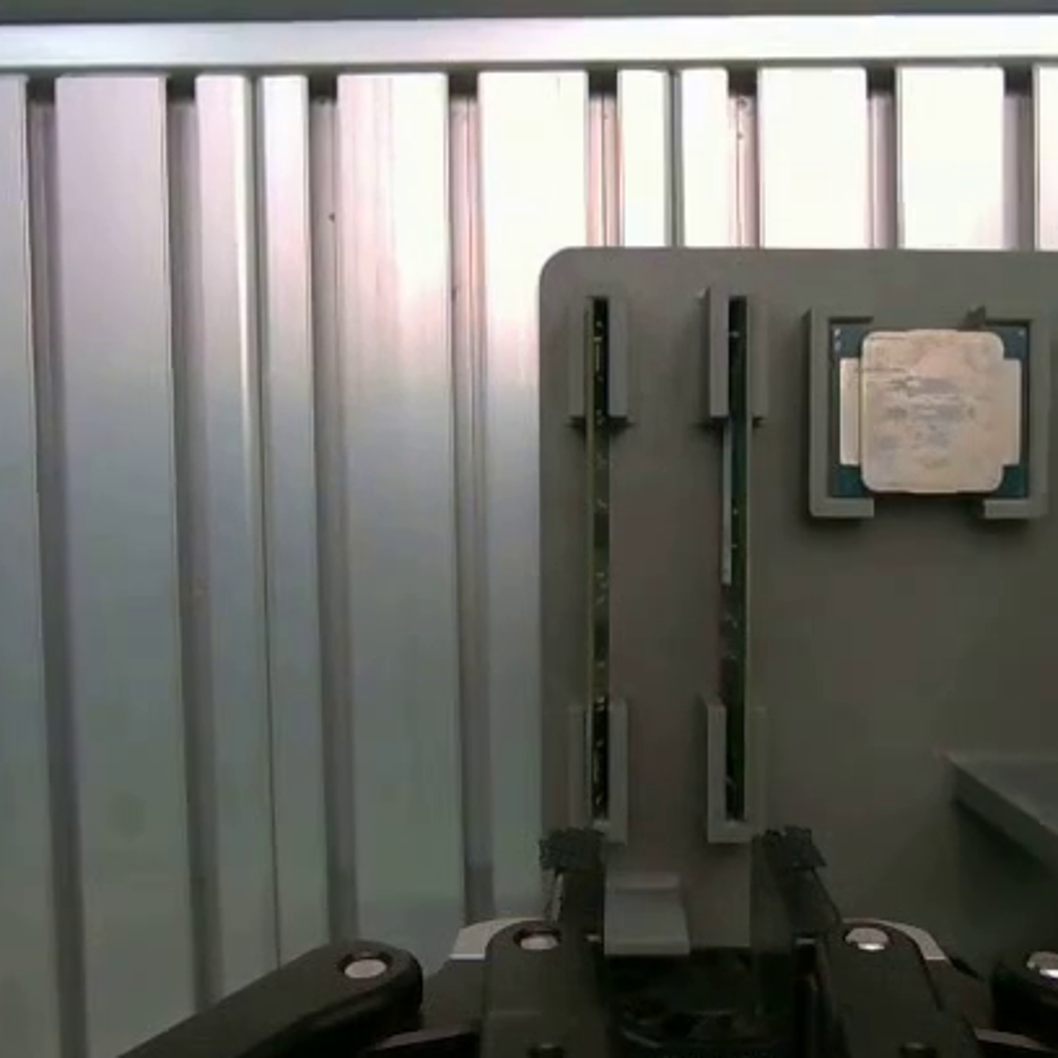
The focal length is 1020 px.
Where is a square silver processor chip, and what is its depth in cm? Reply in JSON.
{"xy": [940, 390], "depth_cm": 27.1}
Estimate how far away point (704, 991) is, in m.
0.239
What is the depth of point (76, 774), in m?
0.292
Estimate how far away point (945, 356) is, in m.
0.270
